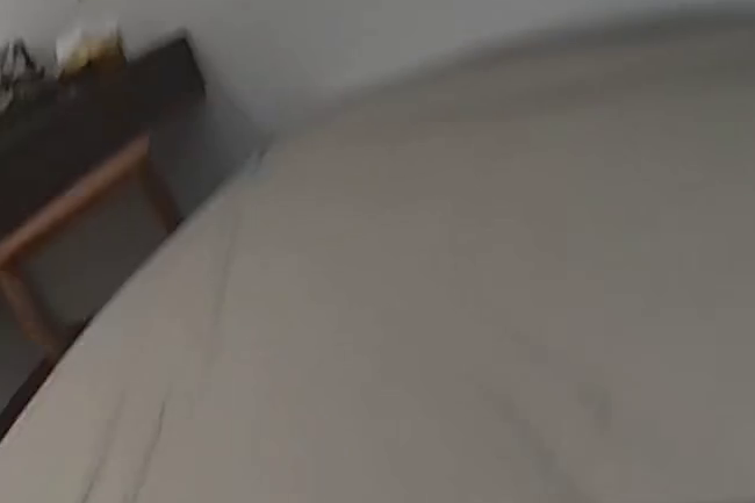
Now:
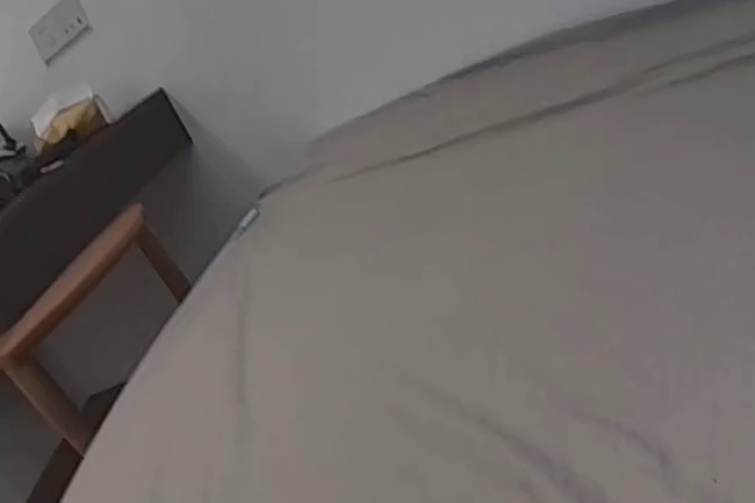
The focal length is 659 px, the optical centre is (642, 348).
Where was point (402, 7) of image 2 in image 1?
out of view
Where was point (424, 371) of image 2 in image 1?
[392, 313]
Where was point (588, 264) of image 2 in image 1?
[567, 233]
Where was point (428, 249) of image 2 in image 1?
[415, 207]
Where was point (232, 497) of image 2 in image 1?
[186, 414]
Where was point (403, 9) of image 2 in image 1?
out of view
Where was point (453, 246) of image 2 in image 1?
[440, 207]
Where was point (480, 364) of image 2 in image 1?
[447, 312]
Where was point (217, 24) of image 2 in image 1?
out of view
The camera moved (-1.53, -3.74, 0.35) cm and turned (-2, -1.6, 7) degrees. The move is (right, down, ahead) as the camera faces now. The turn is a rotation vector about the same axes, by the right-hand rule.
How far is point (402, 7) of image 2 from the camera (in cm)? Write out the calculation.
Match in image 1: out of view, so can't triangulate
Depth by eye ≈ 100.9 cm
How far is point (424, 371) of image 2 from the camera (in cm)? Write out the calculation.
Match in image 1: (392, 313)
Lens distortion: too large to triangulate
Depth by eye ≈ 47.8 cm
